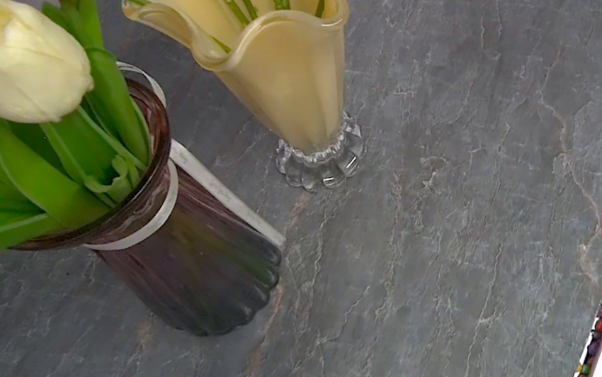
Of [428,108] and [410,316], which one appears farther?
[428,108]

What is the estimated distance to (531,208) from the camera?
0.432 metres

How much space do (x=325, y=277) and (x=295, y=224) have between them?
59mm

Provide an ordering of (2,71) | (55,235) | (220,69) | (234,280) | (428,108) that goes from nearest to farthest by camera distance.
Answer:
(2,71) → (55,235) → (220,69) → (234,280) → (428,108)

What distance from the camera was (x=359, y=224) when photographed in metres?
0.474

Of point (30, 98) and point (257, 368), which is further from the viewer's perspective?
point (257, 368)

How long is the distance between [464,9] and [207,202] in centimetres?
38.7

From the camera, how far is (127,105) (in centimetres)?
27.3

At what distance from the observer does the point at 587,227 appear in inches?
16.12

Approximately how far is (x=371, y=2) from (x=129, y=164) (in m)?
0.410

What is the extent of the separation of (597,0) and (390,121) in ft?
1.027

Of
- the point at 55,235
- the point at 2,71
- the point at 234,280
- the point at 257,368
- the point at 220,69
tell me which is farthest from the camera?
the point at 257,368

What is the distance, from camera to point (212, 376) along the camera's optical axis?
45.4 centimetres

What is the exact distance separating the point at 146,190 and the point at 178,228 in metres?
0.061

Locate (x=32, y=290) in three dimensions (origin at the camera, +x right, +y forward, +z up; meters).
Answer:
(-0.223, 0.533, -0.081)

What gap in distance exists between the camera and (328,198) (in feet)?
1.623

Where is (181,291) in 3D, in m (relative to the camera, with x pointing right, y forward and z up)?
(-0.075, 0.383, -0.065)

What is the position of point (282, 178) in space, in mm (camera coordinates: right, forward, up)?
(-14, 517, 11)

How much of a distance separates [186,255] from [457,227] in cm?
23.4

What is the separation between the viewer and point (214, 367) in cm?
45.6

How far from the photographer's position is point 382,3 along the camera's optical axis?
0.588 metres

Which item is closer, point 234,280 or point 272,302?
point 234,280

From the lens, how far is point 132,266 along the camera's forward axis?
35.2 centimetres
